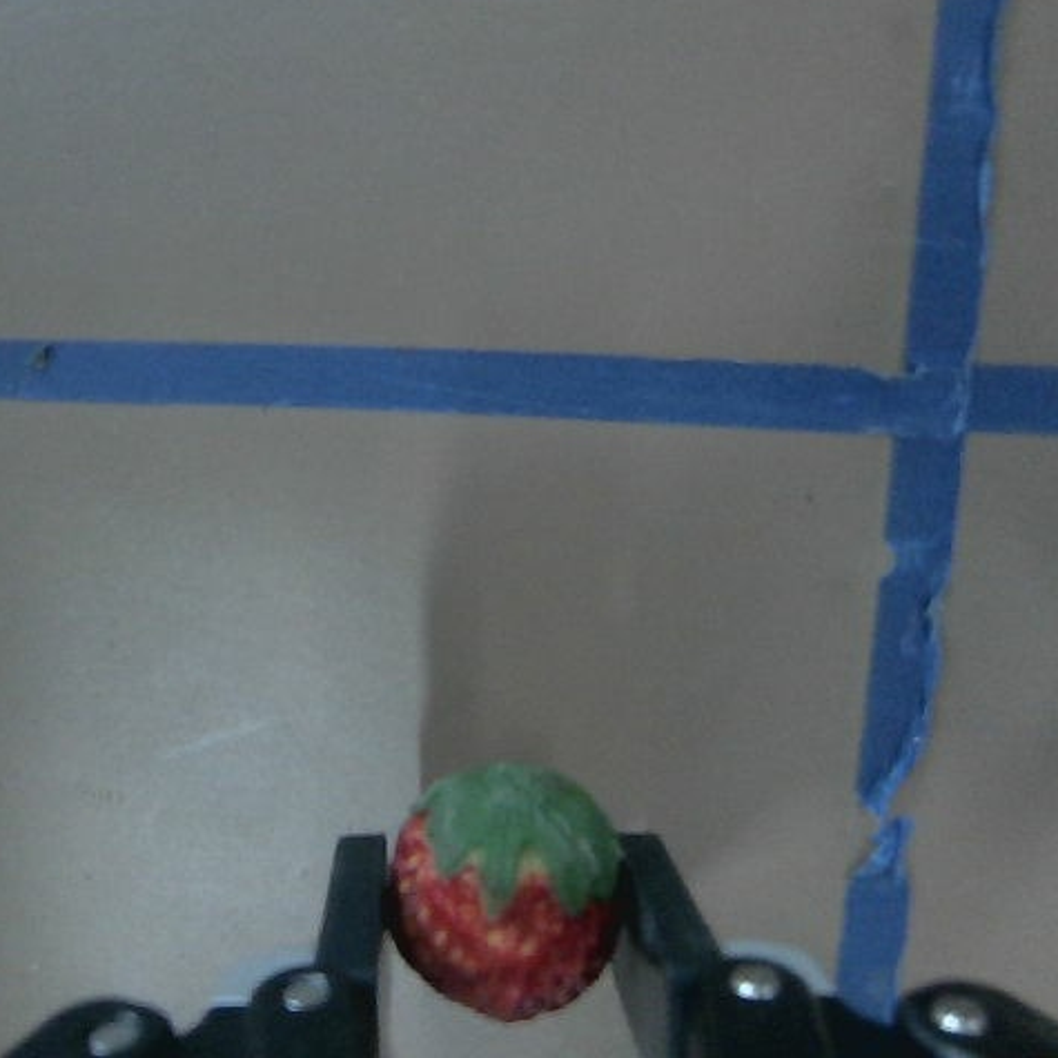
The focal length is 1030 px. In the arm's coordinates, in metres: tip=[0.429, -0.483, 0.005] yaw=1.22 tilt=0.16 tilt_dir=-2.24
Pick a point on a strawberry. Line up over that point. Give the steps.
Strawberry: at (508, 856)
Where the gripper would land: (498, 899)
Gap right in the picture ≈ 0.004 m
Gap up in the picture ≈ 0.016 m
Picture right, in the arm's axes = (cos(yaw), sin(yaw)) = (cos(1.22), sin(1.22)) = (0.344, 0.939)
Picture up, in the arm's axes = (-sin(yaw), cos(yaw)) = (-0.939, 0.344)
Move = gap right × picture right + gap up × picture up = 0.004 × (0.344, 0.939) + 0.016 × (-0.939, 0.344) = (-0.014, 0.009) m
Goal = tip + move = (0.429, -0.483) + (-0.014, 0.009) = (0.415, -0.474) m
Length of the move = √((-0.014)² + 0.009²) = 0.017 m
Lined up before moving (within 0.02 m)? 0.017 < 0.02, so yes
